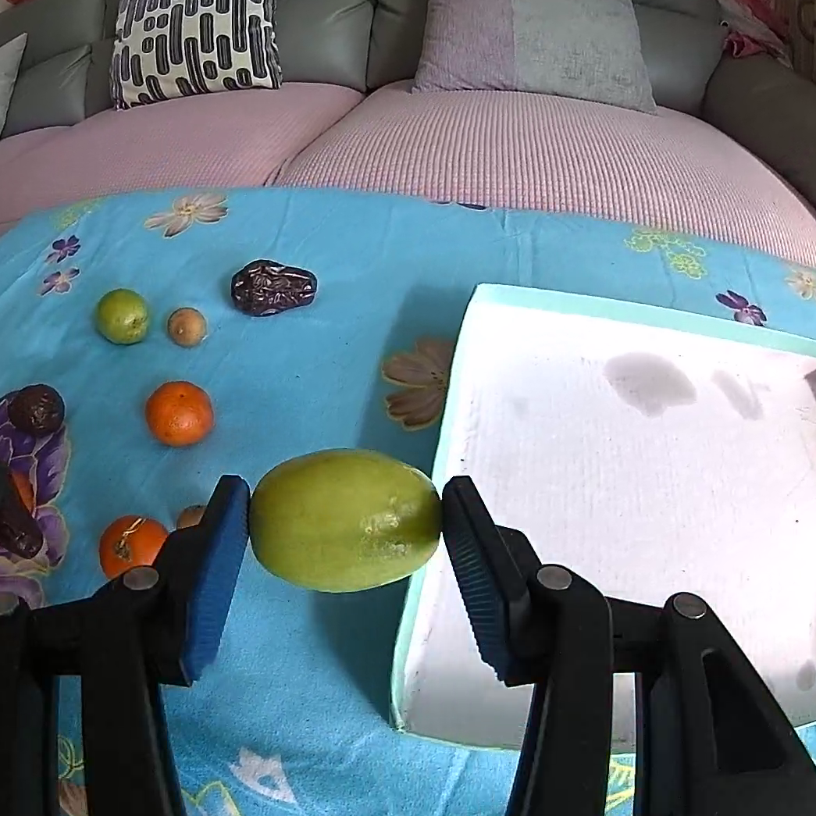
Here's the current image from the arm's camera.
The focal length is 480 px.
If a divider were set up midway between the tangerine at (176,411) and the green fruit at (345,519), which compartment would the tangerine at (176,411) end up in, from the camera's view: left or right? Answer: left
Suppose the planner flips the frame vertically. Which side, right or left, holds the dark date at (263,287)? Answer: left
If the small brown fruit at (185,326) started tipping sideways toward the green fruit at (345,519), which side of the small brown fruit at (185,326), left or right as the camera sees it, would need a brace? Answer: right
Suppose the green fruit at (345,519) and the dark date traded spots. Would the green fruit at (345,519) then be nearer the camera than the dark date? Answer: no
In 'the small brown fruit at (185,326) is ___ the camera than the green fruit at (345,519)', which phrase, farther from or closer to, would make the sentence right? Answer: farther from
